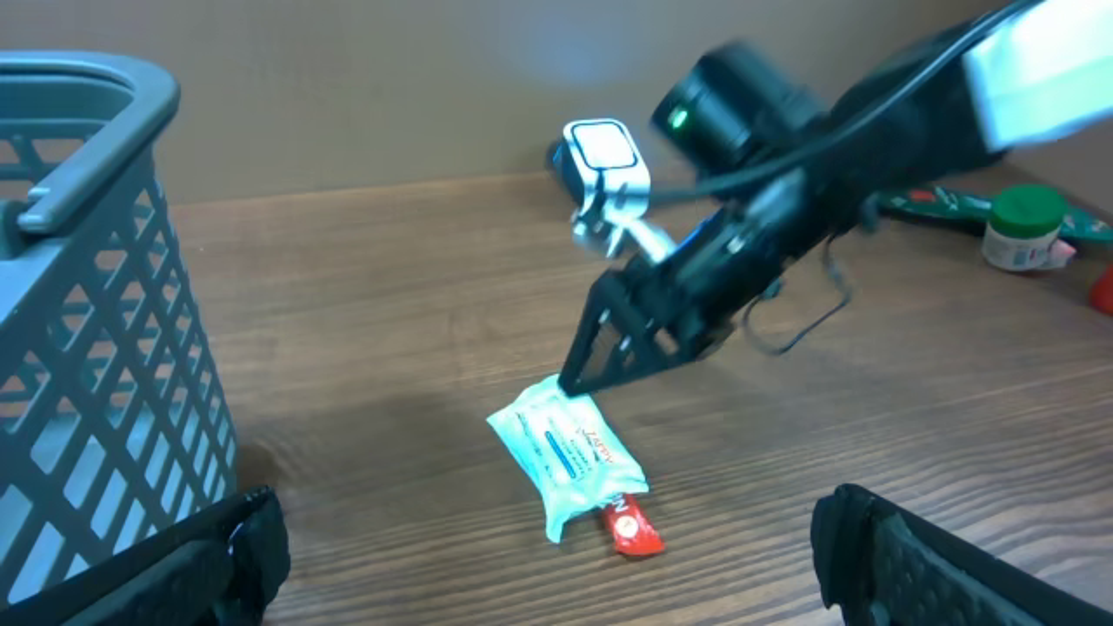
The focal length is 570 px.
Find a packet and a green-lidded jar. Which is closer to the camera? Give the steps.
Packet: at (581, 468), depth ≈ 39.4 cm
Green-lidded jar: at (1030, 206), depth ≈ 65.7 cm
Compare the depths: 39.4 < 65.7
Closer: packet
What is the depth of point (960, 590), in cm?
6.4
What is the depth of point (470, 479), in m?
0.425
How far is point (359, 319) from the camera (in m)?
0.551
